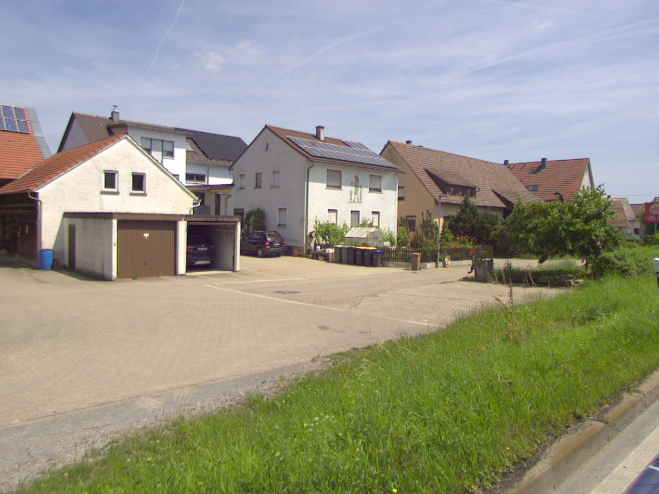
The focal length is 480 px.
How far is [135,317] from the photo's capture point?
10.3 metres

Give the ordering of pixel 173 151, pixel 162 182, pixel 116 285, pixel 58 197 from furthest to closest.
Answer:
1. pixel 173 151
2. pixel 162 182
3. pixel 58 197
4. pixel 116 285

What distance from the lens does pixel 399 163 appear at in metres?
47.0

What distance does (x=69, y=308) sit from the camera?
1122cm

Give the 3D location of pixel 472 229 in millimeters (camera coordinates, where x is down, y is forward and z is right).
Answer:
(-1407, 41132, 11827)

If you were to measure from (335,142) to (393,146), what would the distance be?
10.0m

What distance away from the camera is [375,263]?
91.8ft

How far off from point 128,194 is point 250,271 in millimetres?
7390

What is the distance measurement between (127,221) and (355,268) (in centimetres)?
1301

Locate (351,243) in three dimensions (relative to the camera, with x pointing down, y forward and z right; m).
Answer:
(-0.22, 30.86, 1.35)

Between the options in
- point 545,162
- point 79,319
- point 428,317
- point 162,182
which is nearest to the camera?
point 79,319

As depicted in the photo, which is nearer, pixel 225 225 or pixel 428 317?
pixel 428 317

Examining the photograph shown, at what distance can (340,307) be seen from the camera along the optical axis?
514 inches

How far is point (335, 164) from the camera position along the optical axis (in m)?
34.7

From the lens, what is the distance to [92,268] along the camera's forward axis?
1874 centimetres

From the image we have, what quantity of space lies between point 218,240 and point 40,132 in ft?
69.2

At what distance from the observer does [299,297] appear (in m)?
15.0

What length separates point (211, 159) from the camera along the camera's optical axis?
134 feet

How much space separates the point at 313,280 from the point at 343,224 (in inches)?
581

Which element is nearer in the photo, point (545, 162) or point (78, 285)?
point (78, 285)

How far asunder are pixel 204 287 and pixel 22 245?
42.1 ft

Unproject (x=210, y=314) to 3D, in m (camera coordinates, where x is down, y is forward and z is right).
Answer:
(1.51, 10.98, -2.78)
